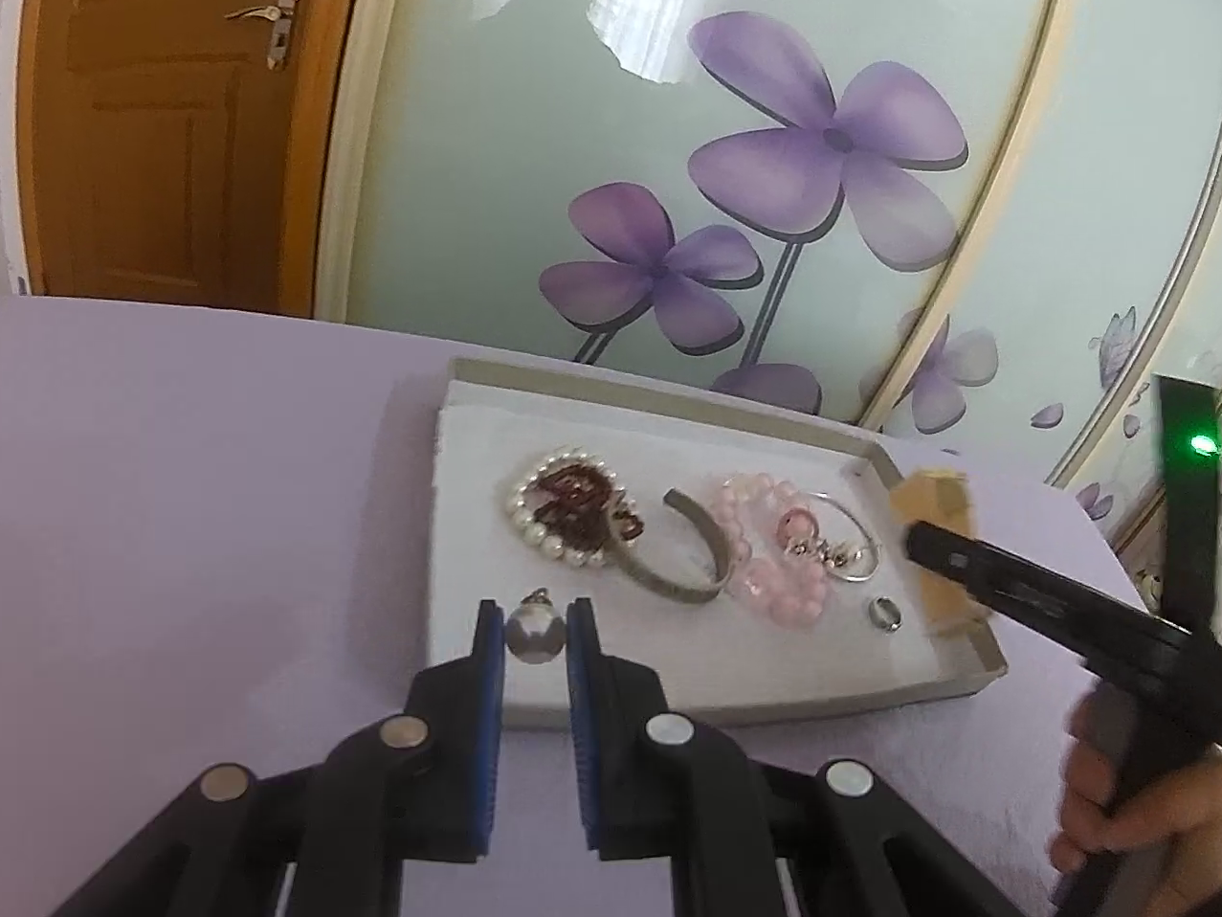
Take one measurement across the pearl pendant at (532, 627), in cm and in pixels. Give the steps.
Physical span ~ 1.4 cm
Edges: (519, 605), (552, 660)
Span in the image = sqrt((552 - 519)**2 + (660 - 605)**2) = 64 px
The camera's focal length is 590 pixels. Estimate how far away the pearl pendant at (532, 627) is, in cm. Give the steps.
Depth = focal length * physical span / span in the image = 590 * 1.4 / 64 = 12.9 cm
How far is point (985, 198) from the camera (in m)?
0.582
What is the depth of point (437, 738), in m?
0.075
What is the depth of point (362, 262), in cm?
65.3
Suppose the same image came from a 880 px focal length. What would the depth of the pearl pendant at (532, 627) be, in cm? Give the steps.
Depth = focal length * physical span / span in the image = 880 * 1.4 / 64 = 19.2 cm
